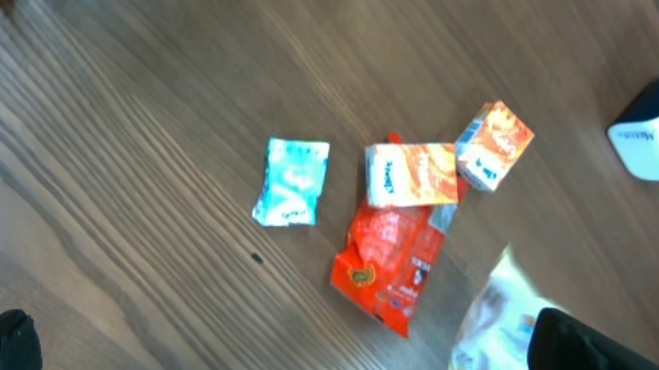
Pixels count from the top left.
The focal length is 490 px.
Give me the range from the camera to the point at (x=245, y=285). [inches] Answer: Approx. 17.0 in
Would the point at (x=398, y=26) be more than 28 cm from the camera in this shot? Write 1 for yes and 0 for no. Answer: 1
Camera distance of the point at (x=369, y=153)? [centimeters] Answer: Approx. 42.2 cm
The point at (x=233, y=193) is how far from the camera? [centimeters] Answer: Approx. 41.4 cm
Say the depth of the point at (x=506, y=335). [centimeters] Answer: Approx. 54.6 cm
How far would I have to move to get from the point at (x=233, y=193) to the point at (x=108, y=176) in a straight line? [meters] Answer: Approx. 0.101 m
